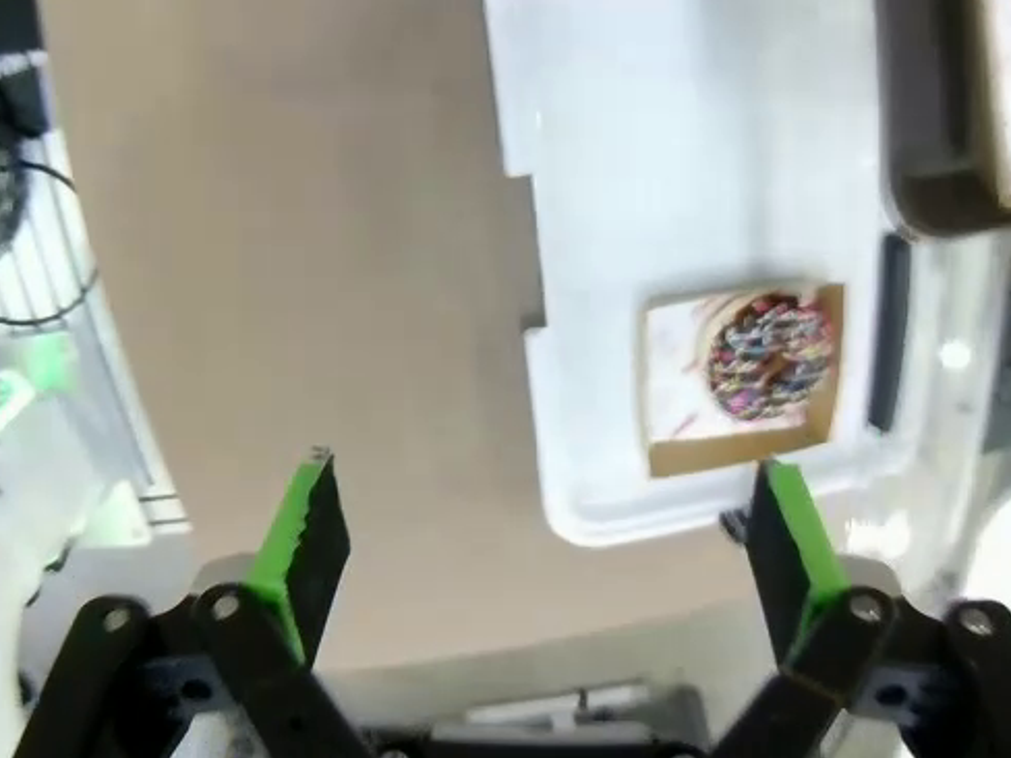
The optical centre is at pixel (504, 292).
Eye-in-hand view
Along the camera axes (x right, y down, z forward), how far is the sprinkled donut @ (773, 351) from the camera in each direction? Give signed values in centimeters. (17.4, 3.7, 46.2)
